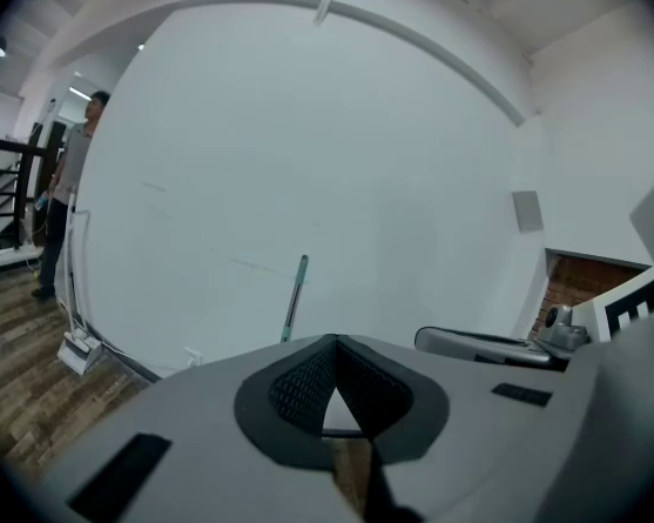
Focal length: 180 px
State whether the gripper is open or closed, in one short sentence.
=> I can't tell for sure whether the gripper is open or closed from this view.
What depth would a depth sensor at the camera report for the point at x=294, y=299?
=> From the lens, the point at x=294, y=299 is about 58.8 cm away.
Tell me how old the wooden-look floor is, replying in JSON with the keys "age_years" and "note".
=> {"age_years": null, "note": "The floor's age can't be told from the photo."}
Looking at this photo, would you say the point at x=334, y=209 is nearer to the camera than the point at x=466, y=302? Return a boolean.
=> True
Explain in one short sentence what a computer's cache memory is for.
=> Cache memory keeps frequently used data close to the processor so it can be reached faster.
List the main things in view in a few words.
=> Person, white wall, wood-look floor, floor-cleaning tool, green-and-dark stick, grey gripper
